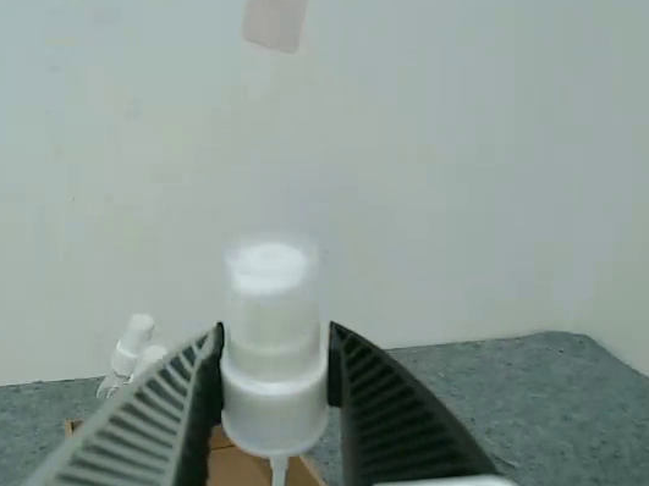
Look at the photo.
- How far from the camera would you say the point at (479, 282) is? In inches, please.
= 29.7
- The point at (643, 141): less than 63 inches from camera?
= yes
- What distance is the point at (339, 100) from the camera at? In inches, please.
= 22.6
